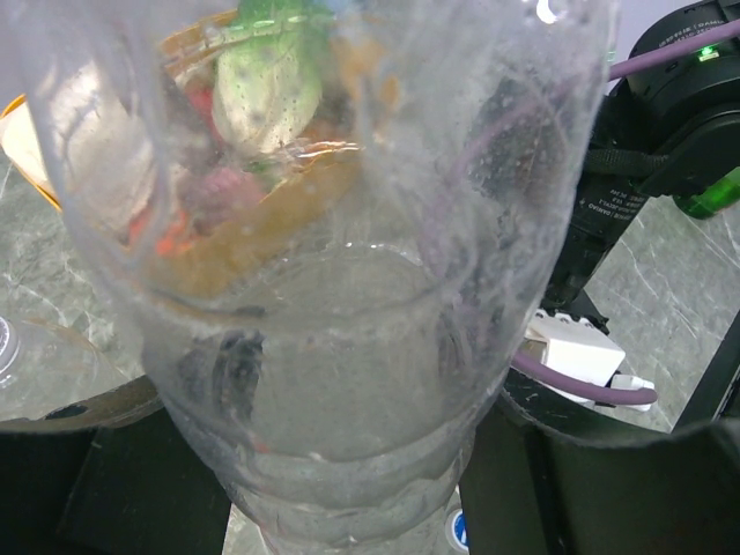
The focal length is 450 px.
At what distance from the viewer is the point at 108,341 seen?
0.387m

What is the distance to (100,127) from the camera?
27.7cm

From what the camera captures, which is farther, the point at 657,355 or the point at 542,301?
the point at 657,355

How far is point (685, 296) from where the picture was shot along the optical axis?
51.7 centimetres

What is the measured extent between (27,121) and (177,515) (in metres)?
0.343

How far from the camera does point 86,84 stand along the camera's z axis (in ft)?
0.925

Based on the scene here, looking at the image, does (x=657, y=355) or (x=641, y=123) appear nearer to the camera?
(x=641, y=123)

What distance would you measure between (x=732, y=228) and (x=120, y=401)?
73.8 cm

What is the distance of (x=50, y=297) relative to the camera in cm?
39.8

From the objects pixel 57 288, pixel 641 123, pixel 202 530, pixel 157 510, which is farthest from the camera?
pixel 57 288

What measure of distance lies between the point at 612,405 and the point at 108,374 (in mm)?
374

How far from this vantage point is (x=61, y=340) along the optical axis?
14.89 inches

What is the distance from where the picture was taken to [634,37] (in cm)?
66.2

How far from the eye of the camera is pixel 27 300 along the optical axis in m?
0.394

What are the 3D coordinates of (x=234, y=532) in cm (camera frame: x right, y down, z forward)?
(-9.9, 18.6, 33.0)

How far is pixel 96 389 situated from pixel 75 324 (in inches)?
2.55

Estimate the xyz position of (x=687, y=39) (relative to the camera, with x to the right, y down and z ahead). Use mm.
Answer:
(157, -118, 220)
